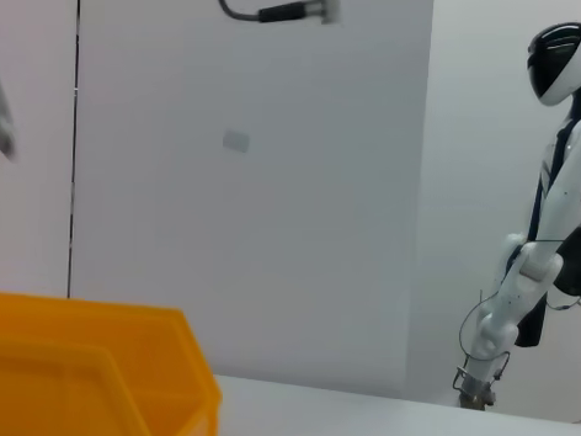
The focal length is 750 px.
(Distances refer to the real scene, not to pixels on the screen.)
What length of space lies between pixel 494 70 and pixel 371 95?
1.692 metres

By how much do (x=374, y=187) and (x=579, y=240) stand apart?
1401 mm

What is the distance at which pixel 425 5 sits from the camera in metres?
0.801

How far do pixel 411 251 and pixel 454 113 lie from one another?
1.678 m

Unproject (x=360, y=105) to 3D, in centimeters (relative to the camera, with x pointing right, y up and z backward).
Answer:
(7.4, 12.0, -81.2)

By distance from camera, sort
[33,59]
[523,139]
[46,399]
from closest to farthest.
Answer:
[46,399]
[33,59]
[523,139]

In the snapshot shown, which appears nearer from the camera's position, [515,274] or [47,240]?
[47,240]

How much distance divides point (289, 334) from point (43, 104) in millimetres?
369

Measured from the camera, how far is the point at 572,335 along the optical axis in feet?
8.029

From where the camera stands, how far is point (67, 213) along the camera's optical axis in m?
0.872

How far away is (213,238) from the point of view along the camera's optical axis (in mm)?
848

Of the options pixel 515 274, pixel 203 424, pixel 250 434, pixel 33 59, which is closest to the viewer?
pixel 203 424

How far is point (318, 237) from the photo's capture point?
824 mm

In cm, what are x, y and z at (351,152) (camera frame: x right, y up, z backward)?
(6.5, 7.1, -81.5)

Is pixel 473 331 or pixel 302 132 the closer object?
pixel 302 132

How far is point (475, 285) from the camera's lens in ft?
7.883

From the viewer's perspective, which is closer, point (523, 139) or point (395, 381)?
point (395, 381)

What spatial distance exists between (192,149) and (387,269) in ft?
0.839

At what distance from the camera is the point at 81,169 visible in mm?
878

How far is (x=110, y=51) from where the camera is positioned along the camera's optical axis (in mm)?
866

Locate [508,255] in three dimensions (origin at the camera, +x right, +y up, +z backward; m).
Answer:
(0.594, -0.104, -2.086)

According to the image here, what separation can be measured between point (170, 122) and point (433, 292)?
5.643ft

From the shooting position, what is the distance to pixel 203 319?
2.798 feet
